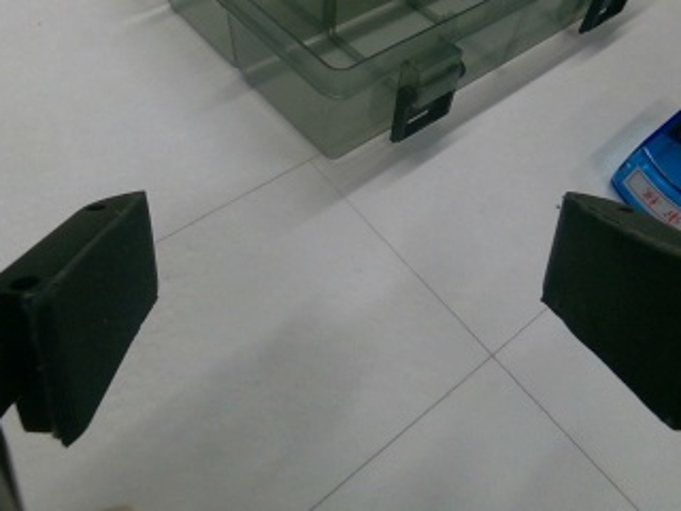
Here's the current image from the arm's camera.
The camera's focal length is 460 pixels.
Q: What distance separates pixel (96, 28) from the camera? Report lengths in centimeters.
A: I'd say 20.4 centimeters.
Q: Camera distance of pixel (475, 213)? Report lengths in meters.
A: About 0.164 meters.
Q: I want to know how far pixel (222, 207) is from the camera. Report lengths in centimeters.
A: 15.9 centimeters or so.
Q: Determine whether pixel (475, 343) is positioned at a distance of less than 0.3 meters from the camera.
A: Yes.
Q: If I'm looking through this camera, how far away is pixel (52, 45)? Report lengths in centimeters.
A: Roughly 19.6 centimeters from the viewpoint.
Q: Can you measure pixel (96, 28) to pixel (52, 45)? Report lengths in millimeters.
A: That's roughly 21 millimeters.
